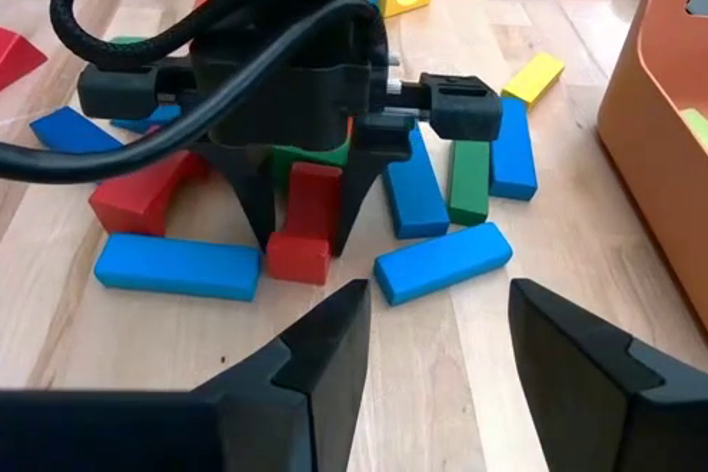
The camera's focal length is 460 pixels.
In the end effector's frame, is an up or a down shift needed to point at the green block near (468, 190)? Down.
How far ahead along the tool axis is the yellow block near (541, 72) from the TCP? 29.6 cm.
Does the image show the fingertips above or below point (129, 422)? Above.
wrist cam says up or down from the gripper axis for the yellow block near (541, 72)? Up.
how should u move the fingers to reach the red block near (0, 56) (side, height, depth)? Left 26.5 cm; up 4.8 cm; forward 21.6 cm.
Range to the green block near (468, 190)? 27.9 cm.
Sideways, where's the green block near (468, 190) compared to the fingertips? Right 3.2 cm.
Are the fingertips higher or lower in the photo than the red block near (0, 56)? Lower.
